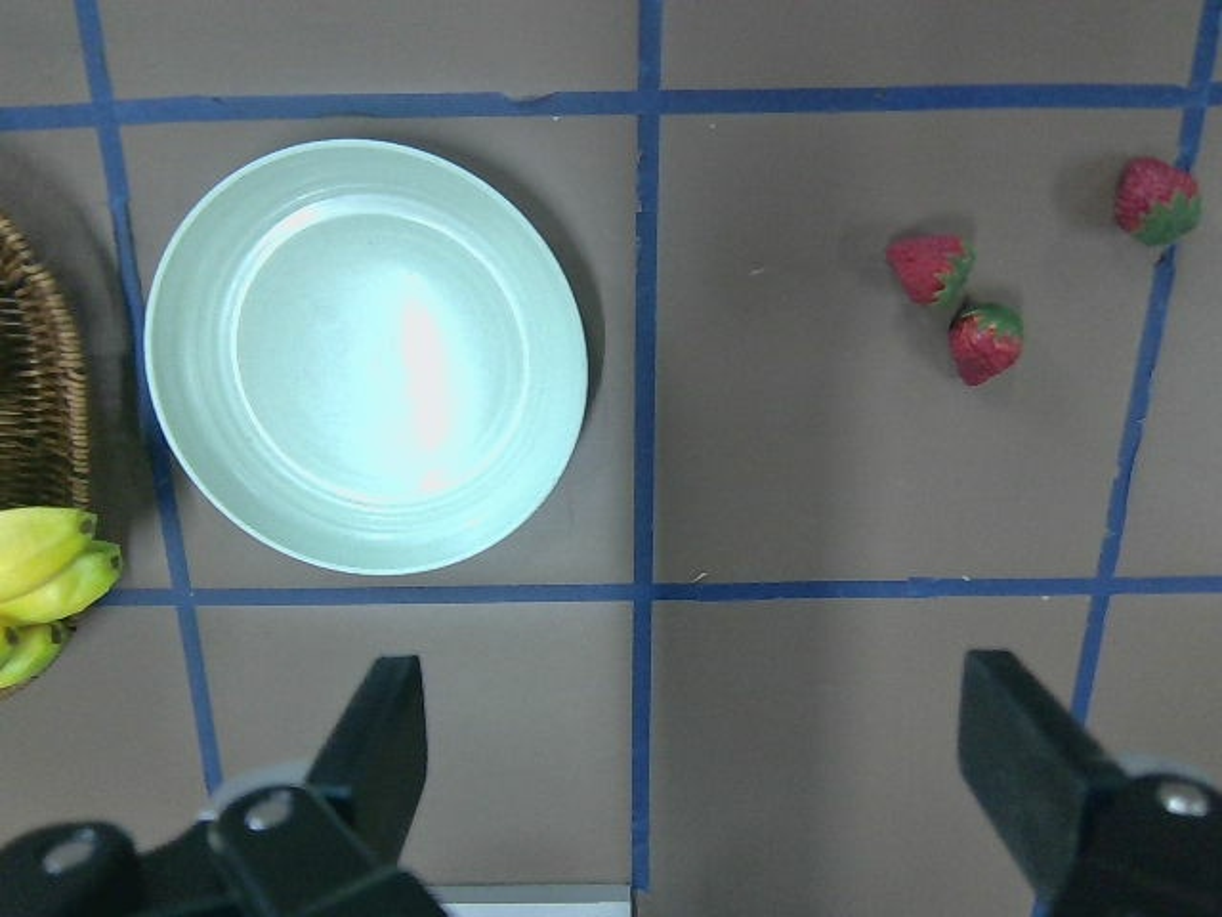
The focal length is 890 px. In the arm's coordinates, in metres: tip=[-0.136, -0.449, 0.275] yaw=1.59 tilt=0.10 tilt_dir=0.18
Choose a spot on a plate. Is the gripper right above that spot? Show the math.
Plate: pixel (367, 342)
Where the gripper would land: (653, 362)
Error right in the picture ≈ -0.132 m
Error up in the picture ≈ 0.014 m
Picture right, in the arm's axes = (cos(yaw), sin(yaw)) = (cos(1.59), sin(1.59)) = (-0.019, 1.000)
Picture up, in the arm's axes = (-sin(yaw), cos(yaw)) = (-1.000, -0.019)
Move = error right × picture right + error up × picture up = -0.132 × (-0.019, 1.000) + 0.014 × (-1.000, -0.019) = (-0.011, -0.132) m
Target = tip + move = (-0.136, -0.449) + (-0.011, -0.132) = (-0.147, -0.581) m
Distance to move = √((-0.011)² + (-0.132)²) = 0.132 m
Lined up (within 0.02 m)? 0.132 ≥ 0.02, so no
